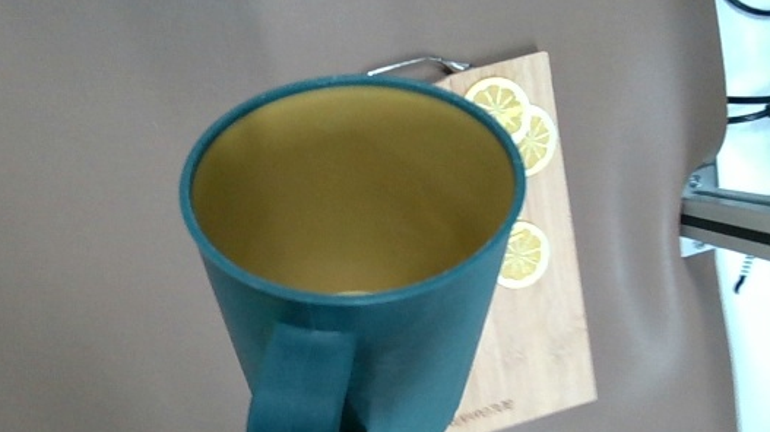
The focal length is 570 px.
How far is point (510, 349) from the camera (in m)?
0.528
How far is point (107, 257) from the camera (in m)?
0.471
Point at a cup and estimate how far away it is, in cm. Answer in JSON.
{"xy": [352, 203], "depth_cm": 18.2}
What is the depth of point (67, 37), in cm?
42.6
